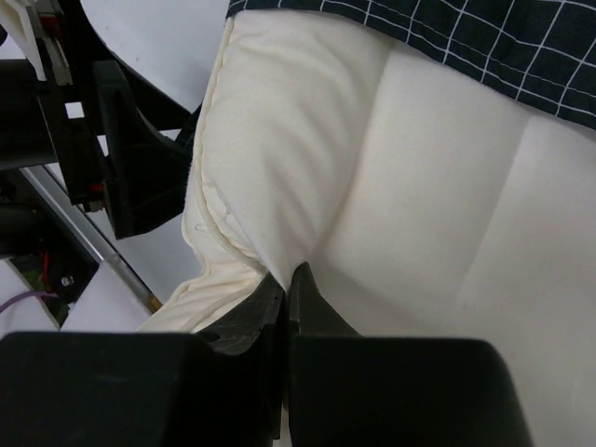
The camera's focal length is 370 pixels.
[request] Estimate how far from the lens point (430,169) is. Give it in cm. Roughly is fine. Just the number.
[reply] 21
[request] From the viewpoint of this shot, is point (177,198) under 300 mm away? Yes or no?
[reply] yes
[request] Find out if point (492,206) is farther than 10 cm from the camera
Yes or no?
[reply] yes
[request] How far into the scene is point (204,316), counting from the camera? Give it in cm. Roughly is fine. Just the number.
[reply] 15
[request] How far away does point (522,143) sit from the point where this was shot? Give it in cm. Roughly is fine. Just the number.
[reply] 21
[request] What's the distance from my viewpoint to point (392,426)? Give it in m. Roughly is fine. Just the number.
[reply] 0.03
